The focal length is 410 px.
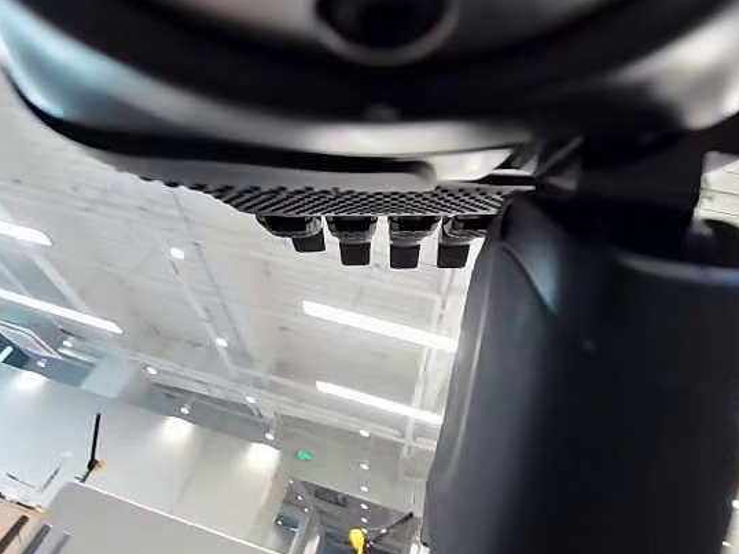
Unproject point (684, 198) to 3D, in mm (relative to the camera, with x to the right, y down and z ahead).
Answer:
(35, -9, 45)

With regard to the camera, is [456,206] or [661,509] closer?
[661,509]

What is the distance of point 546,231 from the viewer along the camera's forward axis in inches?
1.90

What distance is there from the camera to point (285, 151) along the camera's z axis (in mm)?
52

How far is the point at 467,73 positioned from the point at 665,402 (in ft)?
0.127

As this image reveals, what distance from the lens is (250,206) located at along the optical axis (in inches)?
3.27

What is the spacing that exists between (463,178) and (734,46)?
0.032 metres

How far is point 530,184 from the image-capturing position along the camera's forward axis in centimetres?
6.5

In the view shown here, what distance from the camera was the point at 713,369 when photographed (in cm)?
3.8

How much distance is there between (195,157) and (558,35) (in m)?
0.044

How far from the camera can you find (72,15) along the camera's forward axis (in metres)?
0.043

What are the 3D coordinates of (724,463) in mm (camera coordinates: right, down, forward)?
(36, 19, 39)

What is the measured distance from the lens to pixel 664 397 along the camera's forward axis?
0.039 metres

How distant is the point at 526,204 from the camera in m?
0.055

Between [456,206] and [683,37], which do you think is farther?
[456,206]

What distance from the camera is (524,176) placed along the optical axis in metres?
0.065

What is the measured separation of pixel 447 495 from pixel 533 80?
5.6 cm

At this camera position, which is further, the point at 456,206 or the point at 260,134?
the point at 456,206

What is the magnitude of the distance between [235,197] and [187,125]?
24 mm

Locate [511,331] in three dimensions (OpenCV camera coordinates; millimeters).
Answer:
(18, 7, 50)

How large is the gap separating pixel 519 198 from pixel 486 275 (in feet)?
0.039
